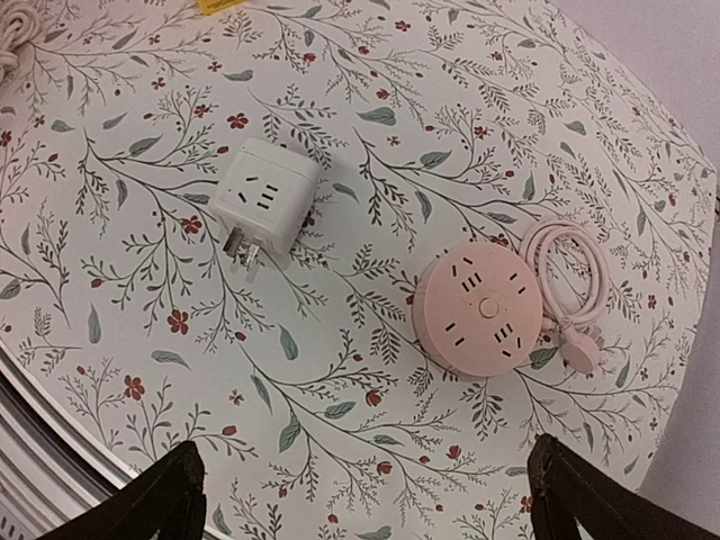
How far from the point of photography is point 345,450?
0.262 metres

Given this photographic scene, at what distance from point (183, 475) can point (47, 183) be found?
1.042 ft

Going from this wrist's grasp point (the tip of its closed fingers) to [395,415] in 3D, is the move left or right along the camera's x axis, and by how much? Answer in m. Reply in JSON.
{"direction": "right", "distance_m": 0.024}

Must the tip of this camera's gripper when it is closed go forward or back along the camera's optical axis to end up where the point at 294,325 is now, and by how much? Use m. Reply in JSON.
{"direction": "forward", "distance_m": 0.180}

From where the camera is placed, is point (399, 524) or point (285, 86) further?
point (285, 86)

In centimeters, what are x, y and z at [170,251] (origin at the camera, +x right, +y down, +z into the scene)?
(-14.5, -1.3, 26.7)

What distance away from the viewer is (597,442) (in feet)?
0.972

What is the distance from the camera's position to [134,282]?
25.7 centimetres

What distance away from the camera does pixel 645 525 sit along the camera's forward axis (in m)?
0.045

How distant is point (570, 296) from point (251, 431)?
294mm

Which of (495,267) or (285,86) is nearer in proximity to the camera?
(495,267)

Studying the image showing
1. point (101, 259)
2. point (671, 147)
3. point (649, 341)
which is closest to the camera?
point (101, 259)

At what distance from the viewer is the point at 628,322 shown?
1.067 feet

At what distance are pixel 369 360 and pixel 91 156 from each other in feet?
0.956

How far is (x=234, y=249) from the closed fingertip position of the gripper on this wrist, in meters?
0.192

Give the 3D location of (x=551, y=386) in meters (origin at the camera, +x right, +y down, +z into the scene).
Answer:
(0.167, 0.104, 0.298)

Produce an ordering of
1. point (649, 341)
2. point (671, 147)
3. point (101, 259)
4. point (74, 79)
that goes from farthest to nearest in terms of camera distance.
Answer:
1. point (671, 147)
2. point (649, 341)
3. point (74, 79)
4. point (101, 259)

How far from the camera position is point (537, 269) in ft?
1.022

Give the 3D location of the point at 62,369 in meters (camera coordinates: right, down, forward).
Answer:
(-0.237, 0.081, 0.233)

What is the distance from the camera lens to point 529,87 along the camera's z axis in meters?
0.357

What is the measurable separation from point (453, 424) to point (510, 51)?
39.0cm

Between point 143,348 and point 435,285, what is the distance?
0.722 ft

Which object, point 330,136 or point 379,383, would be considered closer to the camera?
point 379,383

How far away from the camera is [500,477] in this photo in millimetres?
276

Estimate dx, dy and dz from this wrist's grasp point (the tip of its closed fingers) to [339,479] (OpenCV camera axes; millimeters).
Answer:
(-18, 105, 163)

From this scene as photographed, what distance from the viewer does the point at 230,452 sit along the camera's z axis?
0.247 m

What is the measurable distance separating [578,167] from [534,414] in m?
0.251
